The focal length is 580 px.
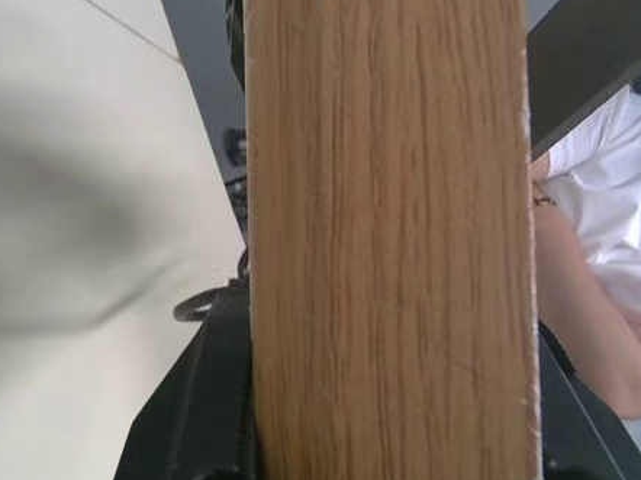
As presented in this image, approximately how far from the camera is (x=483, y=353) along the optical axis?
0.058 m

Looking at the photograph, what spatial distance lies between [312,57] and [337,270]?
0.023 metres

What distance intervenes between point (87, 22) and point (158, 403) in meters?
0.425

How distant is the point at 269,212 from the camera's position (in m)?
0.061

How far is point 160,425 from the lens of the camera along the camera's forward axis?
0.208ft

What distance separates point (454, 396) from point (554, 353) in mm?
25

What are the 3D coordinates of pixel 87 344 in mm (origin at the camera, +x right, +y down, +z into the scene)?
(-113, 51, 274)

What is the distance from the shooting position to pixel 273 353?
0.196ft

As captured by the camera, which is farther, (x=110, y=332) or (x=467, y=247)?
(x=110, y=332)

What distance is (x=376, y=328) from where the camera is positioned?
0.058 meters

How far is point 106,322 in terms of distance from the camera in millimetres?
295

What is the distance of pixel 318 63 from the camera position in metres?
0.060

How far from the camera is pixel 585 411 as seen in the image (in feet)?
0.220

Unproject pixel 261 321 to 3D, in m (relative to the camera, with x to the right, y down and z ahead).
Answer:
(-0.006, 0.009, 0.061)

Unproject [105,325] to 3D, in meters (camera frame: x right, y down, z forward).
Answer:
(-0.112, 0.044, 0.292)

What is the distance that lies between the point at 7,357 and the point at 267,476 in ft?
0.659

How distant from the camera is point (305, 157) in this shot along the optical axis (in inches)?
2.36

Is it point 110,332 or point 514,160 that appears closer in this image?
point 514,160

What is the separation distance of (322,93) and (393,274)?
20 millimetres

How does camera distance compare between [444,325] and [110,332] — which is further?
[110,332]
